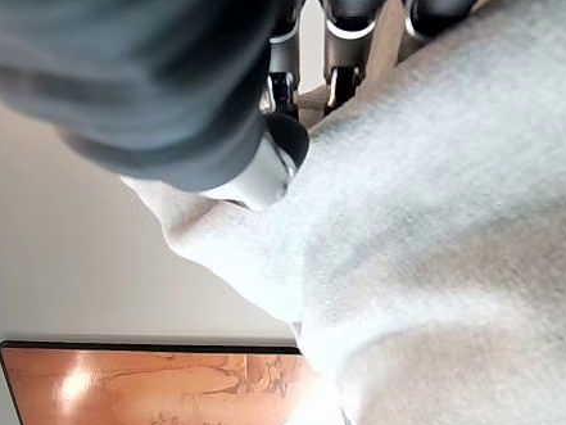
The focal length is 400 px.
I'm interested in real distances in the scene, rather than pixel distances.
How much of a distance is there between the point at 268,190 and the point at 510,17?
7.7 cm

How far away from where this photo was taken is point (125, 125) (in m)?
0.063

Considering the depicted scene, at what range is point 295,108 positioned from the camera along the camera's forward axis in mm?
130

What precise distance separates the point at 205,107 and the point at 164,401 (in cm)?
97.2

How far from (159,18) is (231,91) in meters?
0.022

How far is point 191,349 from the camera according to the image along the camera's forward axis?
878 mm

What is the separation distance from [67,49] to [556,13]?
11.6cm

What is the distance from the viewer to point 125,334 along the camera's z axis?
0.878 metres

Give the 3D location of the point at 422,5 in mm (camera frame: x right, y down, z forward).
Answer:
(37, -55, 107)

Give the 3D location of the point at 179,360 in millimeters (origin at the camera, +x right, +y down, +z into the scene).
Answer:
(-227, 322, 881)

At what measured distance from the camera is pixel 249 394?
88.5 cm

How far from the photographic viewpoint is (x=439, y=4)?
0.345 ft

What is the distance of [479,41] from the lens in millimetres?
106

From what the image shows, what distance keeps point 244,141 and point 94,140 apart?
0.099 feet

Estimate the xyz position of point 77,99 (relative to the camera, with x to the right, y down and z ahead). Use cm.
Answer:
(-3.1, -1.7, 5.9)

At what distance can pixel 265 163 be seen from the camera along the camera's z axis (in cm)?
10.2

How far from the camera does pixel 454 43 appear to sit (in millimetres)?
109
